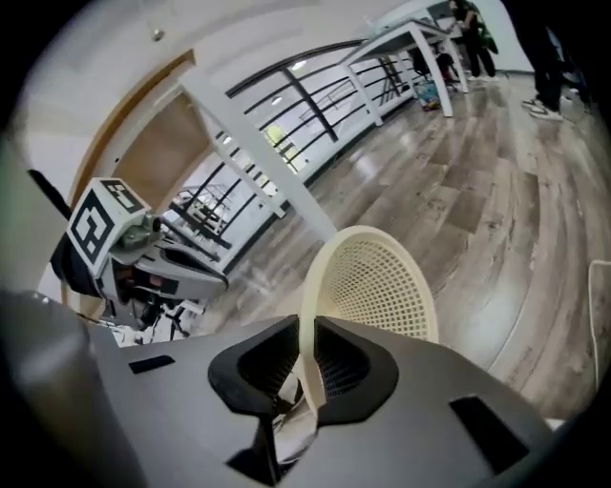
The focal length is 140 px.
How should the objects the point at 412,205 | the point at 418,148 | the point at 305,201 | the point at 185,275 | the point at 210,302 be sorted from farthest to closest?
the point at 210,302 > the point at 418,148 > the point at 412,205 > the point at 305,201 > the point at 185,275

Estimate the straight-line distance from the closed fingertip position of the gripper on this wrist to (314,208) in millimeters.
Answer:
335

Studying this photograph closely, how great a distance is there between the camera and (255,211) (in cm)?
116.8

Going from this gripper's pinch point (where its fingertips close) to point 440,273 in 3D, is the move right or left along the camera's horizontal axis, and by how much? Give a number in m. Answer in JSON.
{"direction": "right", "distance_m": 0.345}

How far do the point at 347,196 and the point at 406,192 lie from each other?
0.298m

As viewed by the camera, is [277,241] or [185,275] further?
[277,241]

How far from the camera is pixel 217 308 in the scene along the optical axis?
2.951 ft

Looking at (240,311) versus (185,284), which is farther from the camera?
(240,311)

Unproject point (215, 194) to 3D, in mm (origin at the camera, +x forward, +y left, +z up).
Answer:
(982, 725, 399)

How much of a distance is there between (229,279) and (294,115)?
147.7 cm

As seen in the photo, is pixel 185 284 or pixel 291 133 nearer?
pixel 185 284

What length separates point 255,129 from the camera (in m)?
0.257

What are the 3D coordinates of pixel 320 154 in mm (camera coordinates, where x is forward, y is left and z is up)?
(1213, -120, 852)

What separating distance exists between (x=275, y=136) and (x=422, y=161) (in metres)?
1.093

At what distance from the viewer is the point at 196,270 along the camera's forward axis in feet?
0.437

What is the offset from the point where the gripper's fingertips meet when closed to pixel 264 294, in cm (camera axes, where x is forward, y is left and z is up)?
(57.2, 20.5, -18.9)

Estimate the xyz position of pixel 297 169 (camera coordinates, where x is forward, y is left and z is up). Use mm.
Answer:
(1238, 94, 710)

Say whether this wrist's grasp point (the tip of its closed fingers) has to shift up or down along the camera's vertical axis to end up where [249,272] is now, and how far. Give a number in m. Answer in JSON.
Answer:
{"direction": "down", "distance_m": 0.123}

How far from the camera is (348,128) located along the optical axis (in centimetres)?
121.4

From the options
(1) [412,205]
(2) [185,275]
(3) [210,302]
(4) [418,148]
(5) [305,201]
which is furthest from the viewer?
(3) [210,302]

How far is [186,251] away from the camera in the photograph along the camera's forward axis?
0.155m

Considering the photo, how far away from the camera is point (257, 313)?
626 millimetres

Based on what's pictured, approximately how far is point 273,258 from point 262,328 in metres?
0.750

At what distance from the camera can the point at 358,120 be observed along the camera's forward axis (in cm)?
120.8

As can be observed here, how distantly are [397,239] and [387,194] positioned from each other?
250 mm

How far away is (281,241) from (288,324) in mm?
805

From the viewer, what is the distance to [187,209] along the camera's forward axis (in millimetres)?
913
